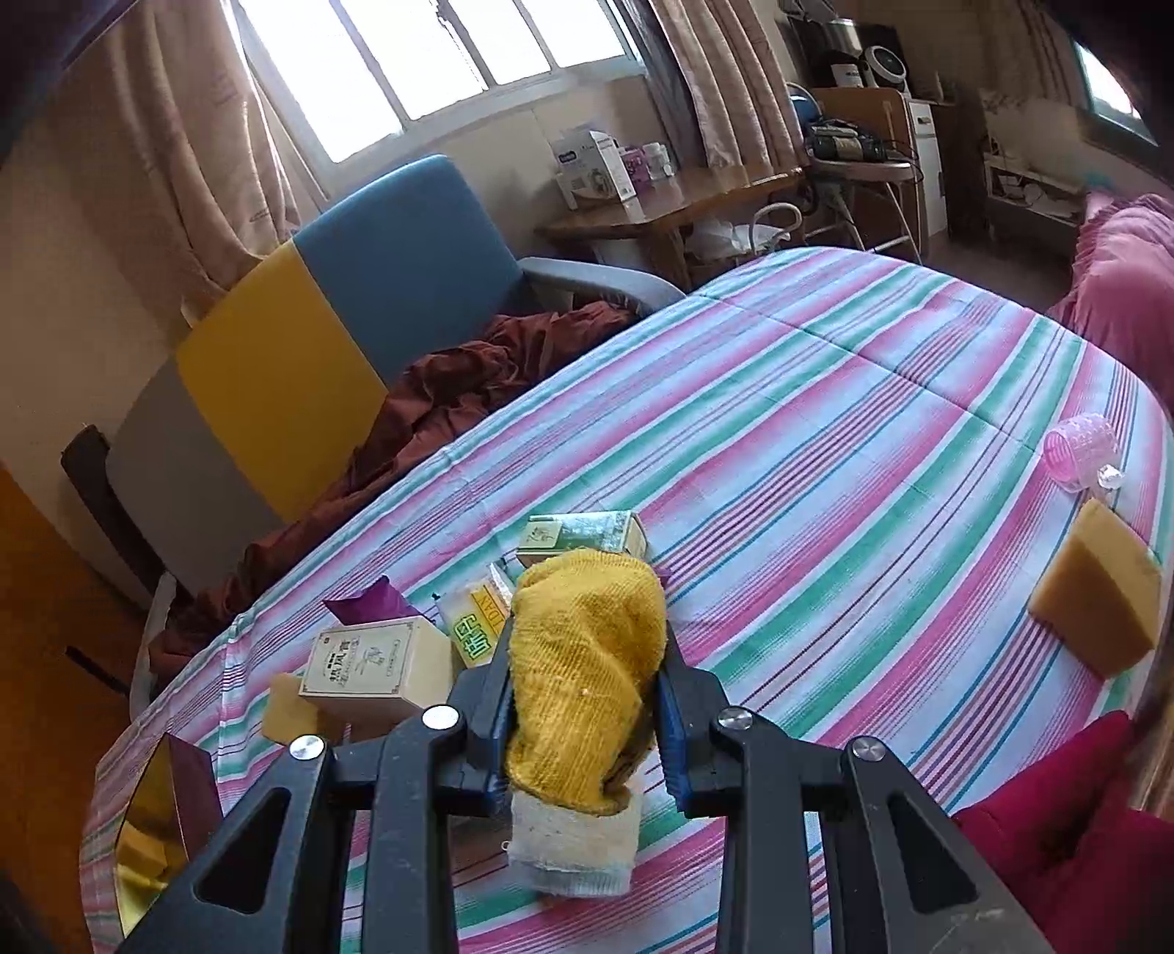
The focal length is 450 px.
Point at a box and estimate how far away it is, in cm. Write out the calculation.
Location: (613, 531)
Endpoints: (520, 541), (644, 533)
Size in the image = sqrt((644 - 520)^2 + (541 - 533)^2) = 124 px
Real size: about 7.5 cm
Depth = focal length * real size / size in the image = 450 * 7.5 / 124 = 27.2 cm
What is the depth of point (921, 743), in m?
0.135
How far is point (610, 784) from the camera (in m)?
0.084
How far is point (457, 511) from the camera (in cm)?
36.7
